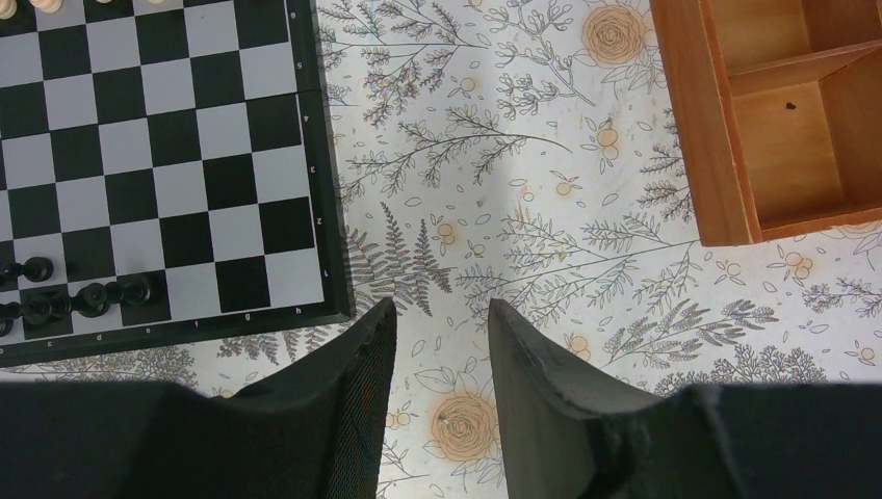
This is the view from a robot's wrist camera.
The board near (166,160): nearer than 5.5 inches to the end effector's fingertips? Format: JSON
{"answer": false}

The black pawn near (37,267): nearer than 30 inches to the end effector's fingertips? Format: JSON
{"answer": true}

